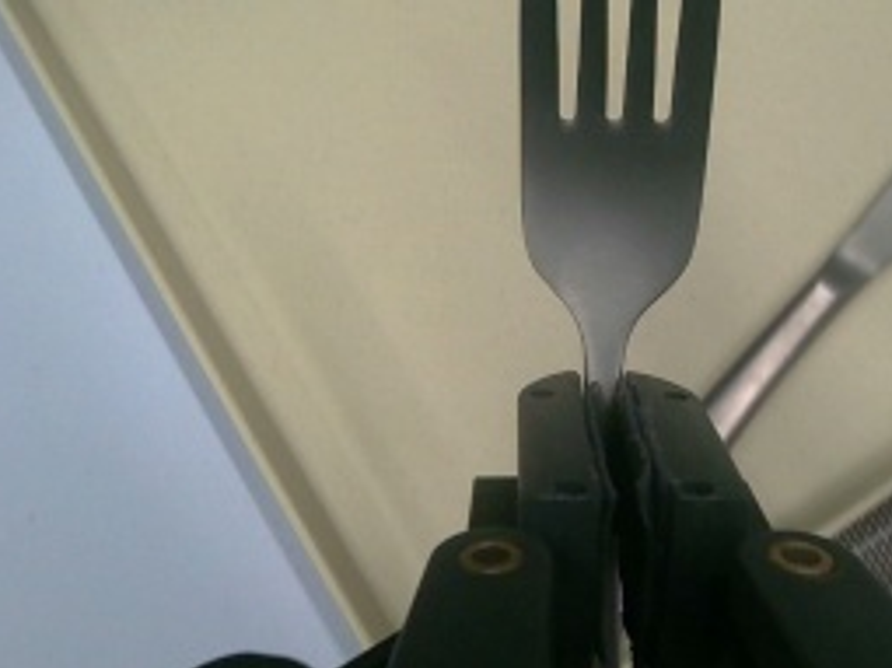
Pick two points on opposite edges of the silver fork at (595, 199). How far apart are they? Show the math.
Real span ≈ 2.3 cm
Edge pixels: (522, 199), (701, 199)
Apparent span = 701 - 522 = 179 px
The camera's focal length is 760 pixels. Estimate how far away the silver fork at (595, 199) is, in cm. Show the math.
Depth = focal length · real span / apparent span = 760 · 2.3 / 179 = 9.8 cm
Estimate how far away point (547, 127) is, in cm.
9.9
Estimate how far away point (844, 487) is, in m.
0.176
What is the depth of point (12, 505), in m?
0.179
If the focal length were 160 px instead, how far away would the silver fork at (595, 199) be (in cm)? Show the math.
Depth = focal length · real span / apparent span = 160 · 2.3 / 179 = 2.1 cm
